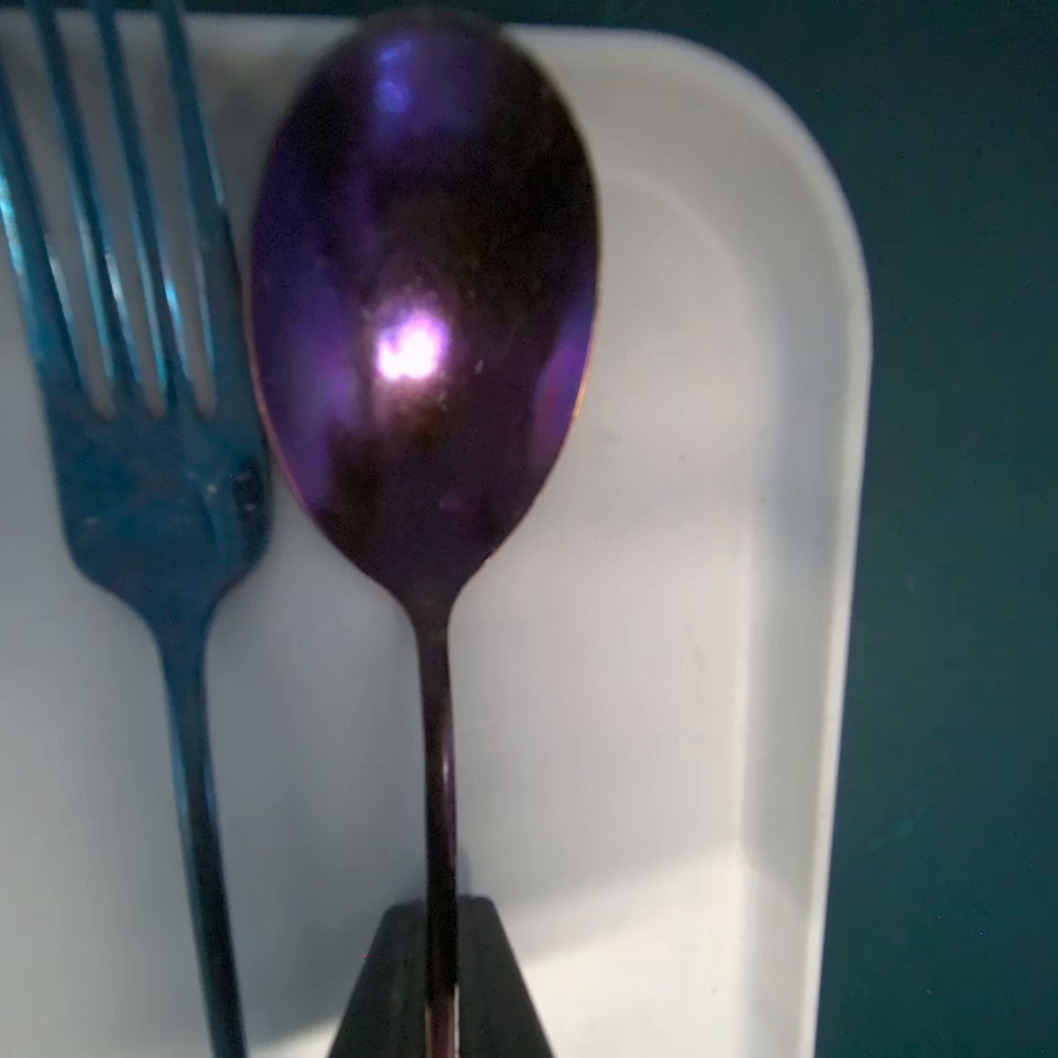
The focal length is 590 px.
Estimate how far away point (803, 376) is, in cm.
9.3
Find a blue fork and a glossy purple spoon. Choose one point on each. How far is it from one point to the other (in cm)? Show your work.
Blue fork: at (162, 475), depth ≈ 7.0 cm
Glossy purple spoon: at (427, 226), depth ≈ 6.7 cm
Difference across the image ≈ 4.1 cm
Depth difference = 7.0 − 6.7 = 0.3 cm
Straight-line distance = √(difference across the image² + depth difference²) = √(4.1² + 0.3²) = 4.1 cm
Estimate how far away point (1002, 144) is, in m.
0.094
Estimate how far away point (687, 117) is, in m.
0.081
